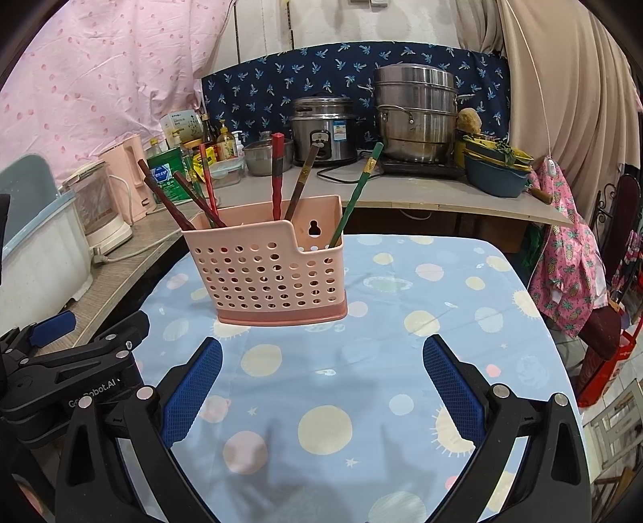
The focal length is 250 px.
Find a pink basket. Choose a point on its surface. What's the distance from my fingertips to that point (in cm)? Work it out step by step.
Where the fingertips would meet: at (325, 339), depth: about 12.9 cm
Pink basket: at (266, 273), depth: about 27.5 cm
Forward = object depth - fingertip depth = 27.5 - 12.9 = 14.6 cm
Right of the fingertips: about -6.5 cm
Down from the fingertips: about -3.3 cm
Distance = sqrt(forward^2 + right^2 + down^2) = sqrt(14.6^2 + (-6.5)^2 + (-3.3)^2) = 16.3 cm
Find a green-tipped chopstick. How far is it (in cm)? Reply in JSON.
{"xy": [378, 147], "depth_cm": 24.8}
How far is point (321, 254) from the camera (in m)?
0.266
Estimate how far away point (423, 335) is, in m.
0.281
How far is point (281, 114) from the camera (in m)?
0.975
